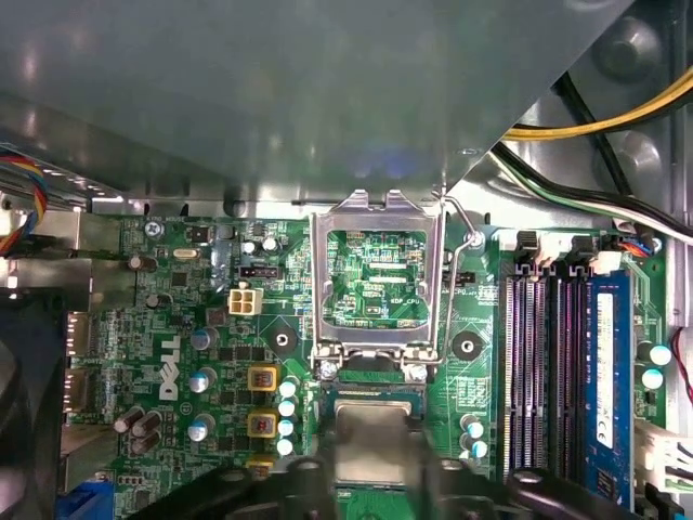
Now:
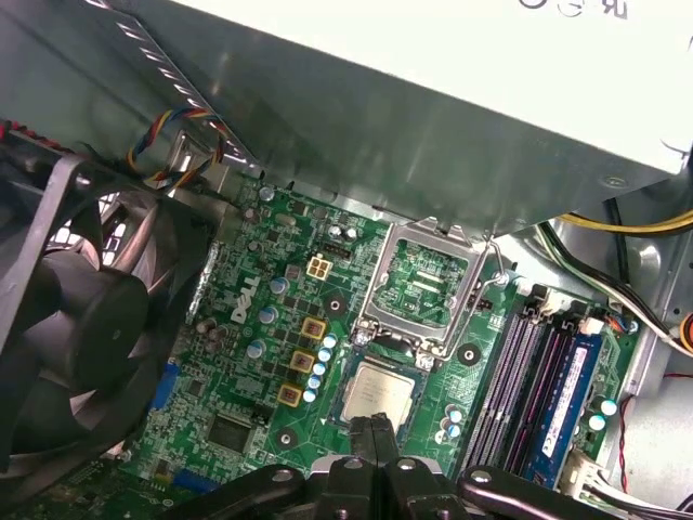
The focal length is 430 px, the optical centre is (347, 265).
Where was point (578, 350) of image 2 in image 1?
[600, 297]
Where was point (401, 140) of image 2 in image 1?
[223, 74]
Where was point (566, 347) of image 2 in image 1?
[583, 297]
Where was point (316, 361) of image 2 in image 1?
[279, 418]
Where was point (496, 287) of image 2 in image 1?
[473, 252]
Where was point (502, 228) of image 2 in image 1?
[454, 174]
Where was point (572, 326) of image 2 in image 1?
[582, 270]
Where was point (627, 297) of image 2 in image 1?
[636, 211]
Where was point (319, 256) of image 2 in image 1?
[242, 285]
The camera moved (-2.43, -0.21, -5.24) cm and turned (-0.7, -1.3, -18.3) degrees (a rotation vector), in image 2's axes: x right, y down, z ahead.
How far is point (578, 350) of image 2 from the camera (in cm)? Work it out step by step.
Match in image 1: (600, 297)
Lens distortion: small
With the camera's turn undone = (600, 297) rotated by (0.7, 1.3, 18.3) degrees = (590, 372)
Parallax in y = 372 - 350 = 22 px
Pixels from centre = 372 - 265 = 107 px
Depth = (focal length * move down - pixels from centre * move ahead) / parallax = (430 * (-0.21) - 107 * (-5.24)) / 22 = (-90.3 - (-560.68)) / 22 = 470.38 / 22 = 21.4 cm
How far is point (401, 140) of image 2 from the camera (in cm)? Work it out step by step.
Match in image 1: (223, 74)
Lens distortion: small
With the camera's turn undone = (223, 74) rotated by (0.7, 1.3, 18.3) degrees = (300, 41)
Parallax in x = 300 - 401 = -101 px
Pixels from centre = 300 - 347 = -47 px
Depth = (focal length * move right - pixels from centre * move ahead) / parallax = (430 * (-2.43) - (-47) * (-5.24)) / (-101) = (-1044.9 - 246.28) / (-101) = -1291.18 / (-101) = 12.8 cm
